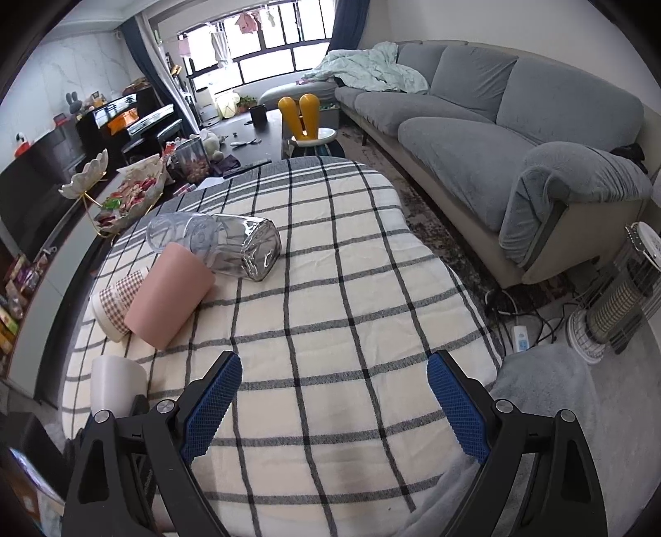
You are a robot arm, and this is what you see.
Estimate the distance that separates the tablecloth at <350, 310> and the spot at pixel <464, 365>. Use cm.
11.9
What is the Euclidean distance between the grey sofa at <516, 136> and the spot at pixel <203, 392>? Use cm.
128.8
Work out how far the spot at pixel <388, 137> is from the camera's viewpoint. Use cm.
112.2
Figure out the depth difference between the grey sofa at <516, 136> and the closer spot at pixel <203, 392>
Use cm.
68.4
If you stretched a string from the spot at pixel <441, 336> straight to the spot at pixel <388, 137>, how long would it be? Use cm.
122.2
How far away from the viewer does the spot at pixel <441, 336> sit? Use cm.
21.4
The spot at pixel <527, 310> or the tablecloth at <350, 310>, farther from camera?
spot at pixel <527, 310>
